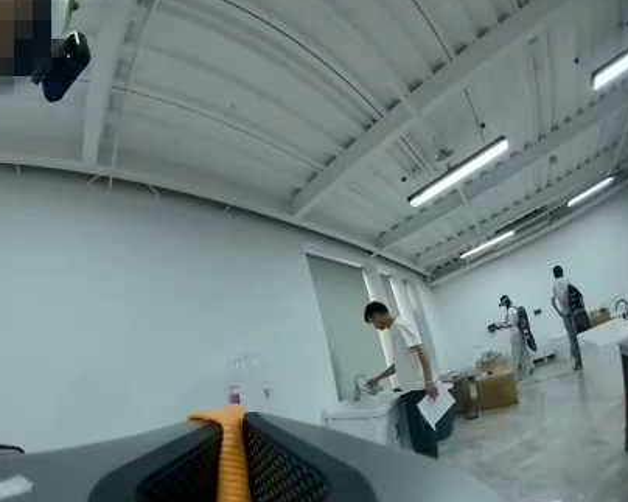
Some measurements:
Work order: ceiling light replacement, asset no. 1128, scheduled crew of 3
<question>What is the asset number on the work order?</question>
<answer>1128</answer>
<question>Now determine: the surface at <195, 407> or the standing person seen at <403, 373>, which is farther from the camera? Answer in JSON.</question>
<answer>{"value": "standing person seen at <403, 373>"}</answer>
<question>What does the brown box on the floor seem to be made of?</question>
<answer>Cardboard</answer>
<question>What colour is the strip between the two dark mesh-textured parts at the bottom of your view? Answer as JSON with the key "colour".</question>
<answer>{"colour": "orange"}</answer>
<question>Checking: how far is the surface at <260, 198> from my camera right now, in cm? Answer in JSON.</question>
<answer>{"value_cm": 225}</answer>
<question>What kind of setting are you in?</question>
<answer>A large white indoor room</answer>
